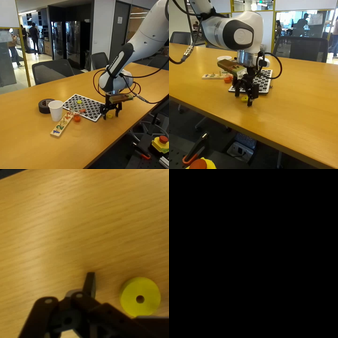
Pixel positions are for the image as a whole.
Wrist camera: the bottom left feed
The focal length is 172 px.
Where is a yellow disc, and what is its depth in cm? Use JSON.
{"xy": [141, 291], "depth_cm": 15.2}
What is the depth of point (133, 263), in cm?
15.8
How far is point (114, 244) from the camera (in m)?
0.156
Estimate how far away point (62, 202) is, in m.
0.150
